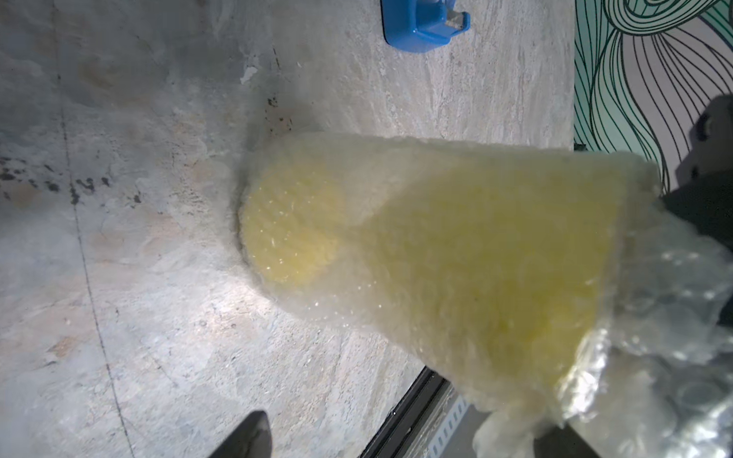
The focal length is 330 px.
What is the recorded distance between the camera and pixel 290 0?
191mm

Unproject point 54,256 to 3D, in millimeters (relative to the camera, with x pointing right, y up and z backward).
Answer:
(-125, -10, -146)

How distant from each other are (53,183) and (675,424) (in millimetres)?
219

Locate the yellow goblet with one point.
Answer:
(443, 250)

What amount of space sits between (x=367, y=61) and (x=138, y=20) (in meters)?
0.128

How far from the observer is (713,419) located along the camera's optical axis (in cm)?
7.1

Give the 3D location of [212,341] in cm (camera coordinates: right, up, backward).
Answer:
(-8.5, -5.9, -19.2)

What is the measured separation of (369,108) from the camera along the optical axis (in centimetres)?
24.0

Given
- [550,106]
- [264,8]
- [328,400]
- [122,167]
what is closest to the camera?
[122,167]

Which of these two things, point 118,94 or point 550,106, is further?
point 550,106

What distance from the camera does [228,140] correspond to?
18.1cm

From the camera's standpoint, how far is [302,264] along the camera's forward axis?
15.5 cm

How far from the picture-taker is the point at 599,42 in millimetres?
522

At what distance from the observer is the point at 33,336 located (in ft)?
0.479

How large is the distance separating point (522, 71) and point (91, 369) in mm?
453

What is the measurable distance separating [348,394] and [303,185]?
0.617 ft

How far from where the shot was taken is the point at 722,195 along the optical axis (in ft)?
0.272

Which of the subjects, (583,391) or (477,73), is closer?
(583,391)
